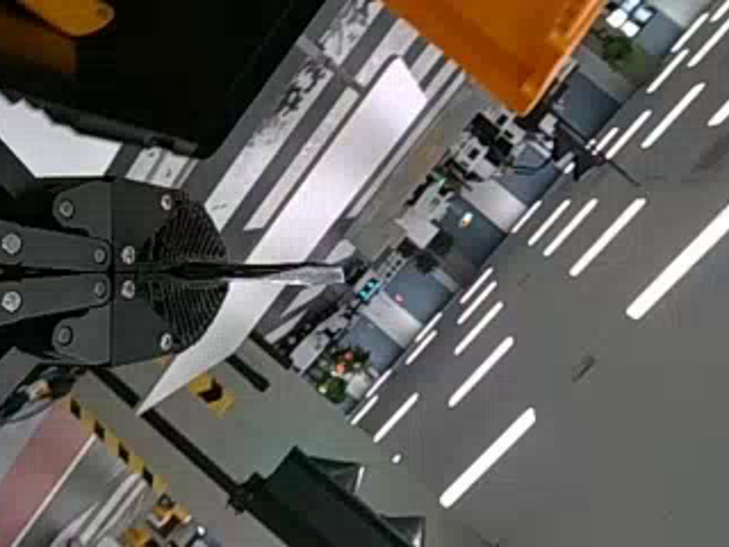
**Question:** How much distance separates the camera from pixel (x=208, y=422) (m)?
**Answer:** 2.65 m

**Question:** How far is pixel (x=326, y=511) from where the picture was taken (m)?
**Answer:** 1.86 m

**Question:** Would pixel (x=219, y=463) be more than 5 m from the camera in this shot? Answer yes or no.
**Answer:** No

